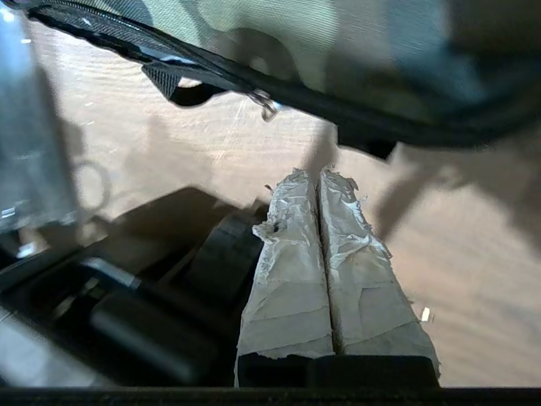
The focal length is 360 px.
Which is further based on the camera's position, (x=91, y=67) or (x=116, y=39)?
(x=91, y=67)

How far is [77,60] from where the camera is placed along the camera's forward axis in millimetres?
473

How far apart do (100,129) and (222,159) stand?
199 mm

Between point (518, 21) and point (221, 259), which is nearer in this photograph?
point (518, 21)

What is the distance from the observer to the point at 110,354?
0.808ft

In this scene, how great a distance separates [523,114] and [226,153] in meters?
0.328

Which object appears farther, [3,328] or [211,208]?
[211,208]

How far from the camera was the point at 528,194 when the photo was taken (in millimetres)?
309

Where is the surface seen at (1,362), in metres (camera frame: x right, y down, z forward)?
(-0.198, 0.118, 0.271)

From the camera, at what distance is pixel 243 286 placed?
34.3 centimetres

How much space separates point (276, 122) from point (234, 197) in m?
0.117

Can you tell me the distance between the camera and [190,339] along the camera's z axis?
0.262m

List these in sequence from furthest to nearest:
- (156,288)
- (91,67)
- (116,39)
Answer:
(91,67)
(156,288)
(116,39)

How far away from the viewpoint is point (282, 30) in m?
0.171

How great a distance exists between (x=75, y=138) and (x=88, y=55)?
13.5cm

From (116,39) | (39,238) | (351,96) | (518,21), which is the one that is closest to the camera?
(518,21)

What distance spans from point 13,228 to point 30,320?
0.432m

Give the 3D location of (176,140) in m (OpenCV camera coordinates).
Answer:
(-0.118, -0.078, 0.458)

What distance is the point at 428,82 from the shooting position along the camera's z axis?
0.154 metres

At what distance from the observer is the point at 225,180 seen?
0.451m

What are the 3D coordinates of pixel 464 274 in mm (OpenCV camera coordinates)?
(202, 75, 368)

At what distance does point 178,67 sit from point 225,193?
0.839 feet

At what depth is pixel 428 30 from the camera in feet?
0.474
